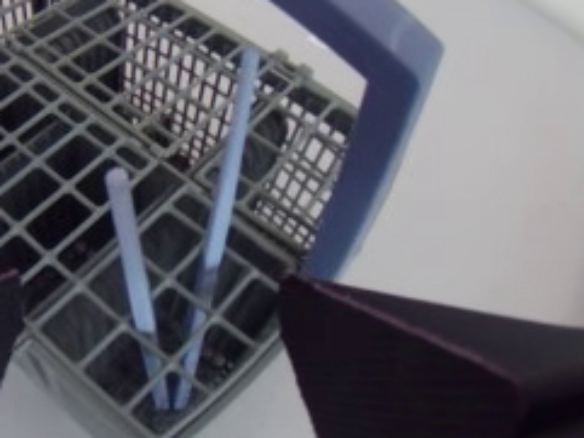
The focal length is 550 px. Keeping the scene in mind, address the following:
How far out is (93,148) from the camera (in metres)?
0.175

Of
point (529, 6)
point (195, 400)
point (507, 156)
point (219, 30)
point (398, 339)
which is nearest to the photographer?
point (398, 339)

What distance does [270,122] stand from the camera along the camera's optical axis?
8.20 inches

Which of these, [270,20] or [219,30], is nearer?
[219,30]

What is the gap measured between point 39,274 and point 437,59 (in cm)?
12.1

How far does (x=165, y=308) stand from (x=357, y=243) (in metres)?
0.058

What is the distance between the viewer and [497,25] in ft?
1.708

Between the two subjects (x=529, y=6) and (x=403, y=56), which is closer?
(x=403, y=56)

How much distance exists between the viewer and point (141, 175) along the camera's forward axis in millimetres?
171

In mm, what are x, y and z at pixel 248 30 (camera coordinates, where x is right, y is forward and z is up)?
(-31, 410, 146)

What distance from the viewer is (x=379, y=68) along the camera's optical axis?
0.103 meters

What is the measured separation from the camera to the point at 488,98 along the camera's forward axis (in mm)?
446

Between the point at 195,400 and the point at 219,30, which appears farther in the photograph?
the point at 219,30

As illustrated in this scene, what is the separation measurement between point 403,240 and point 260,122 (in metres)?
0.169

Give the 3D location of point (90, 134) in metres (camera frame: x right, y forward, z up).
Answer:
(-0.069, 0.179, 0.029)

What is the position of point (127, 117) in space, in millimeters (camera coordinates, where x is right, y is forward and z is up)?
(-58, 185, 36)

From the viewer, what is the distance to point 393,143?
11.3 cm

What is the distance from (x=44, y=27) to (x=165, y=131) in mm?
75

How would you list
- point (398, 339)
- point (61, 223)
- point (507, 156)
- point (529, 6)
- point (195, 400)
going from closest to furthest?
point (398, 339)
point (195, 400)
point (61, 223)
point (507, 156)
point (529, 6)

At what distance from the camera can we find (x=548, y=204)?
399 mm

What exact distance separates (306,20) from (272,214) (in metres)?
0.088

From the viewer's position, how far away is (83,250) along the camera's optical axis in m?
0.157
